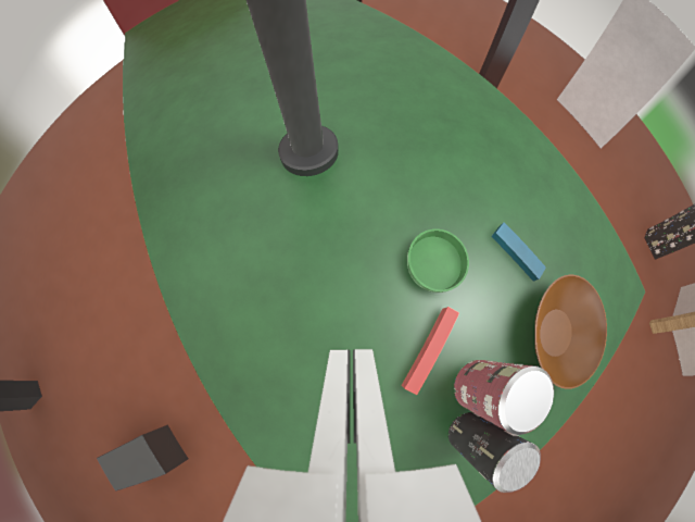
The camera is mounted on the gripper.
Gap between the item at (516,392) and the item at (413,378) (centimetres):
4.1
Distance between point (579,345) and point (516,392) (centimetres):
23.0
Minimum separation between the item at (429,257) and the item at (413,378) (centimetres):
1.9
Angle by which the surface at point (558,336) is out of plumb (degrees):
90
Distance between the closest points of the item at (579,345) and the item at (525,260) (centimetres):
2.5
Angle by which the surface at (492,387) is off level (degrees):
90
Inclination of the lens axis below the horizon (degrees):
75
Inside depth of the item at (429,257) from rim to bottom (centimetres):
1.7
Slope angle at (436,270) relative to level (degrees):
0
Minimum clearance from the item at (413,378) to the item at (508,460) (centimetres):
7.0
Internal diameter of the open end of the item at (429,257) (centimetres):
7.6
